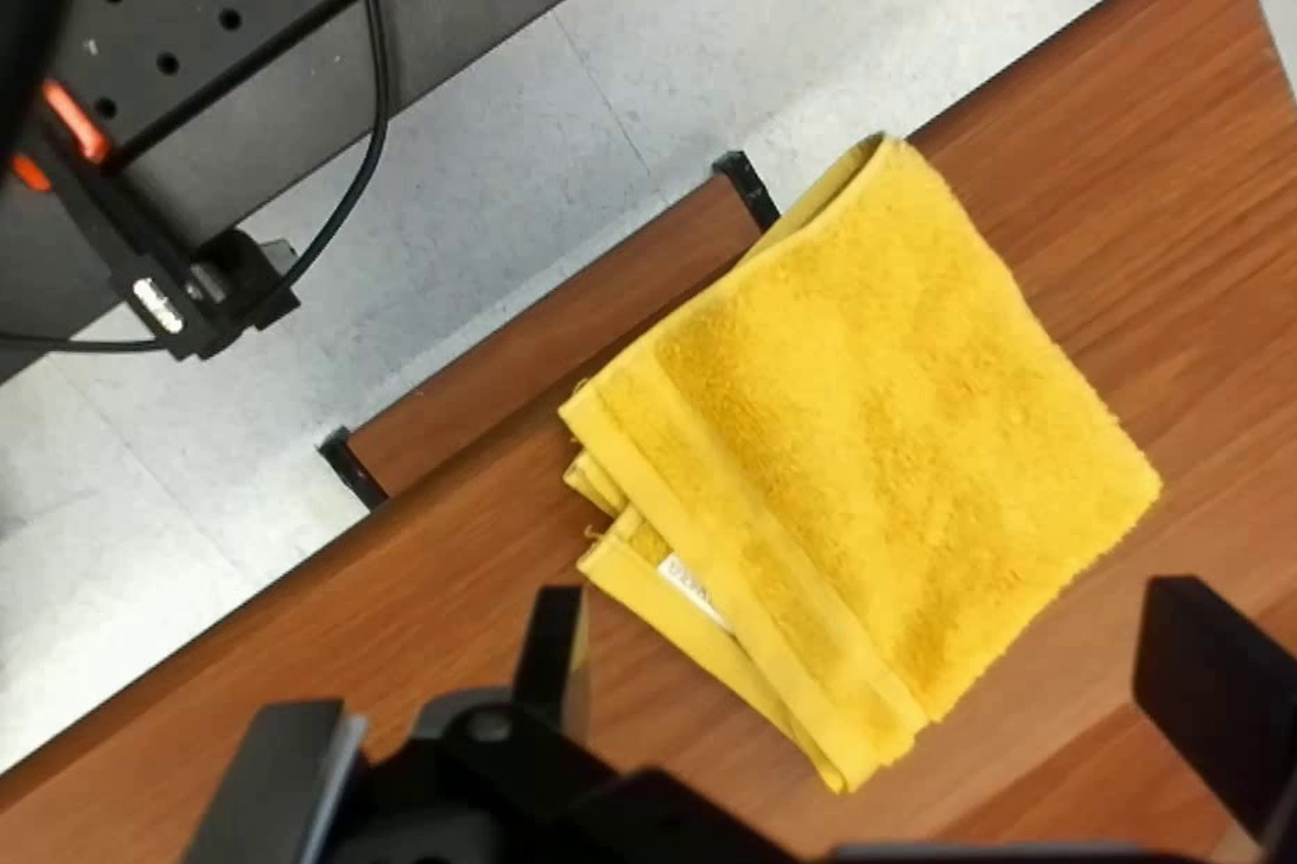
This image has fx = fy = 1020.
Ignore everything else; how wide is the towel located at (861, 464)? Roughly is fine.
176 mm
